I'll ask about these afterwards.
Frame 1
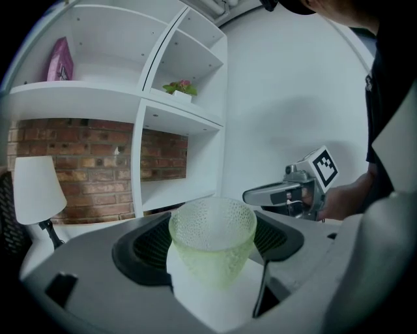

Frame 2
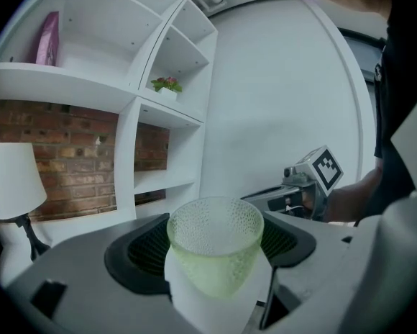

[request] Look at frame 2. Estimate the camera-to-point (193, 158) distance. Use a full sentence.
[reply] Measured from the camera, point (193, 158) is 18.5 in away.
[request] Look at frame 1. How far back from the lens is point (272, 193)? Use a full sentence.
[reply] The distance from the camera to point (272, 193) is 5.7 in.
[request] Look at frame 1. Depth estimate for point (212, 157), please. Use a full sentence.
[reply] Looking through the camera, point (212, 157) is about 15.1 in away.
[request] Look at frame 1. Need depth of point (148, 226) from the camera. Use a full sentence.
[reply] From where the picture was taken, point (148, 226) is about 2.5 in away.
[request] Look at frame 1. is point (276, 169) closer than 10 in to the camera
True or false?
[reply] false
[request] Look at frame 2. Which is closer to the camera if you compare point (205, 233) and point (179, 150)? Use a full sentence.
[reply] In the depth comparison of point (205, 233) and point (179, 150), the closer one is point (205, 233).
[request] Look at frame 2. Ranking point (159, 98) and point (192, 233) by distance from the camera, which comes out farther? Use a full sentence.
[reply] Between point (159, 98) and point (192, 233), the more distant from the lens is point (159, 98).
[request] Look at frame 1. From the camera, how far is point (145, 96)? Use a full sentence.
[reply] Along the camera's viewing axis, point (145, 96) is 6.7 in out.
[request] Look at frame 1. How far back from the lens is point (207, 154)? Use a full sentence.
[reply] The depth of point (207, 154) is 15.9 in.
